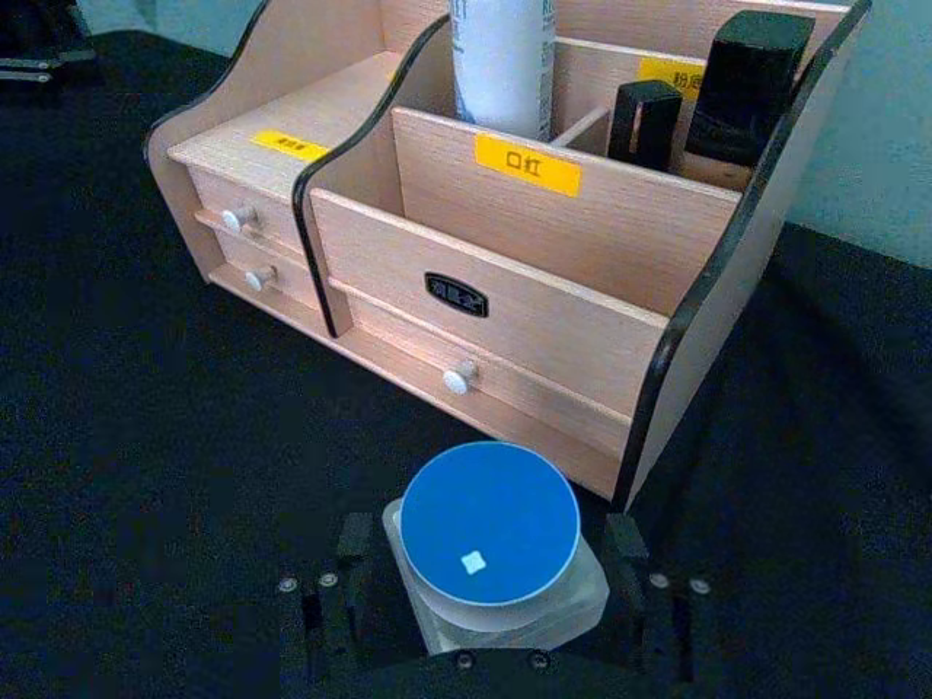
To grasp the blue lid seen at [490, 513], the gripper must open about 5.2cm.
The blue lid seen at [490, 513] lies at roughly 16.8cm from the camera.
